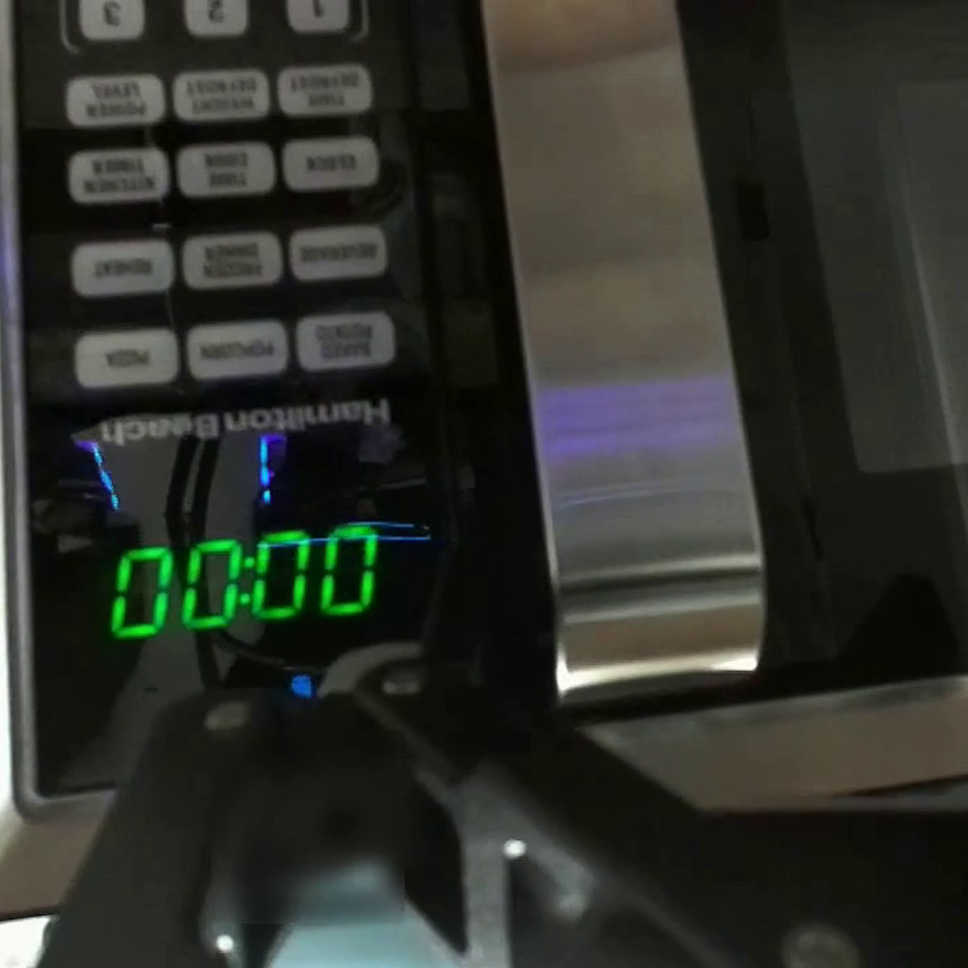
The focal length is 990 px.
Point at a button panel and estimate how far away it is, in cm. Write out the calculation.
Location: (230, 257)
Edge pixels: (22, 204), (425, 204)
Apparent span = 425 − 22 = 403 px
Real span ≈ 7.1 cm
Depth = focal length × real span ÷ apparent span = 990 × 7.1 ÷ 403 = 17.4 cm
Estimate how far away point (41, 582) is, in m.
0.16
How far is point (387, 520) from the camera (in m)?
0.17
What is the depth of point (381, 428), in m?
0.17
